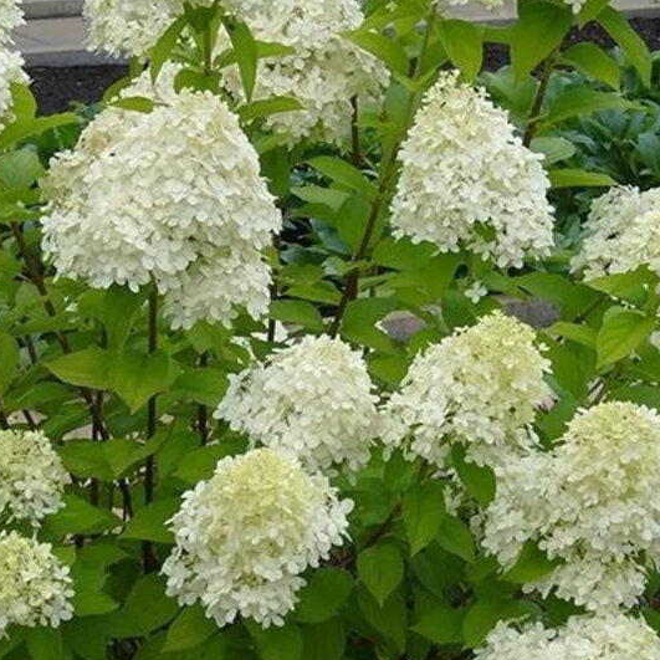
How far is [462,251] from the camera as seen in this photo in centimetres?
324

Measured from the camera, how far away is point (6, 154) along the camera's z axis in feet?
11.2

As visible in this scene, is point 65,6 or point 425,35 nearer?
point 425,35

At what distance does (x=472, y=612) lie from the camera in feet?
9.67

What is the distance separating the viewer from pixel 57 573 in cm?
282

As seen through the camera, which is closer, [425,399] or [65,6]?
[425,399]

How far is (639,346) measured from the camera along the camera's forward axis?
2999 millimetres

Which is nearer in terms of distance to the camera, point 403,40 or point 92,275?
point 92,275

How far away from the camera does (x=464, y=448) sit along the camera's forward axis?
2759 mm

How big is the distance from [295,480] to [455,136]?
27.0 inches

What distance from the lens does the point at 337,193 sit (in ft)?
11.7

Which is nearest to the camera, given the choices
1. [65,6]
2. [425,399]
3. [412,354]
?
[425,399]

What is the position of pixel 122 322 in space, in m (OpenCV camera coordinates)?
(-0.30, -0.01, 2.86)

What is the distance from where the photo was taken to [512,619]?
2938mm

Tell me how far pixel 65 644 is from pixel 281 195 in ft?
2.95

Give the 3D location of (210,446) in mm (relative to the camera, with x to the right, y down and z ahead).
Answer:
(-184, 180, 3082)

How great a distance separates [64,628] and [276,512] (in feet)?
1.97

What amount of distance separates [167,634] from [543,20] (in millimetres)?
1171

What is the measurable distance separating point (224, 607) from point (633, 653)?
0.56m

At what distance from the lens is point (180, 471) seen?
119 inches

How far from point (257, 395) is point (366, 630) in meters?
0.50

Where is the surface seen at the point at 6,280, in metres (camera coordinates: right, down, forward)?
(-0.55, -0.08, 3.40)

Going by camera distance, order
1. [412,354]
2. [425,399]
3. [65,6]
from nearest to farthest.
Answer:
[425,399]
[412,354]
[65,6]
